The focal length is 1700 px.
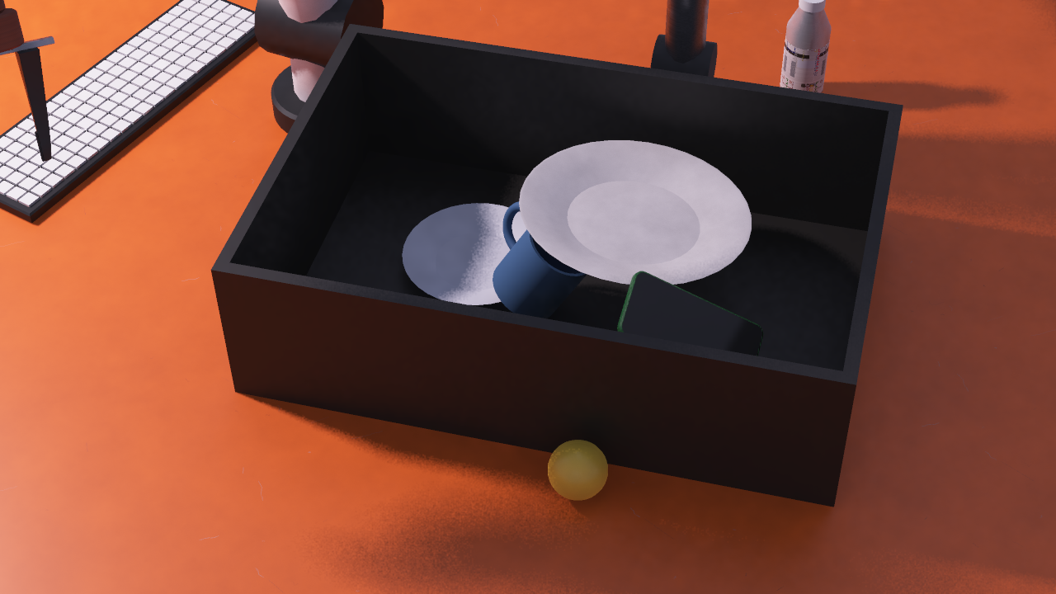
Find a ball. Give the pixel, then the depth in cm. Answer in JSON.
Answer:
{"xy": [577, 469], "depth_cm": 156.8}

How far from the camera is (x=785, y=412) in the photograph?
5.000 feet

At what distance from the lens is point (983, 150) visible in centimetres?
196.1

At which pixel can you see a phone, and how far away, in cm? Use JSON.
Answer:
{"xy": [685, 318], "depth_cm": 163.1}

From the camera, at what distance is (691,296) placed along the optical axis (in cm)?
164.0

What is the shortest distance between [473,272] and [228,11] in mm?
567

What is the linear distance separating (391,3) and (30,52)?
78.3cm

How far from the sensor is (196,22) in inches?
83.82

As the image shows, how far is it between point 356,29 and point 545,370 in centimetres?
50.4

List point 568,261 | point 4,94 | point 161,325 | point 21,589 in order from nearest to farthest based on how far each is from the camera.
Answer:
point 21,589 < point 568,261 < point 161,325 < point 4,94

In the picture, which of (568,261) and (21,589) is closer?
(21,589)

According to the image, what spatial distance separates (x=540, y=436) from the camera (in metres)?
1.635

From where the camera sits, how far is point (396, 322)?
1574 mm

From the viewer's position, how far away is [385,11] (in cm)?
217.1

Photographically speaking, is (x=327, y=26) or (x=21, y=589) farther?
(x=327, y=26)

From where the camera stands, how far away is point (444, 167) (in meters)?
1.948

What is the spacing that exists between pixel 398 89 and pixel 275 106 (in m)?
0.179

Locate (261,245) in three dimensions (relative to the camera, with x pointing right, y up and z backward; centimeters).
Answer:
(-26.2, 5.1, -167.2)

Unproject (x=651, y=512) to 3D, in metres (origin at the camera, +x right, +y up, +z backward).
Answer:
(0.115, -0.202, -1.595)
